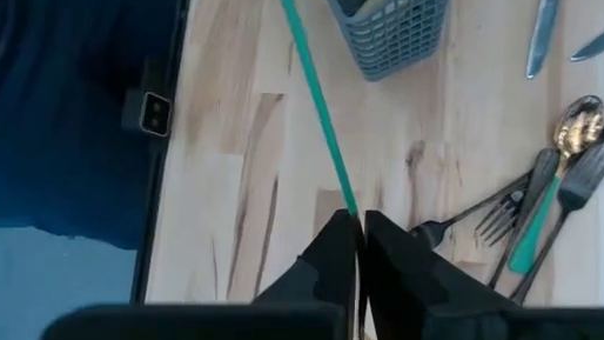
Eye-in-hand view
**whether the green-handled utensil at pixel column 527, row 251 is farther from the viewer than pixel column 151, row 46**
No

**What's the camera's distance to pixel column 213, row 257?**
Its depth is about 42.6 cm.

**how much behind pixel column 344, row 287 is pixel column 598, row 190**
It's 26.6 cm farther away.

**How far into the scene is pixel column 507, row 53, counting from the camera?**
That's 36.7 cm.

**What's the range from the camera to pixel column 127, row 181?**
61.9 cm or so.

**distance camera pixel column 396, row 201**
About 37.9 cm from the camera.

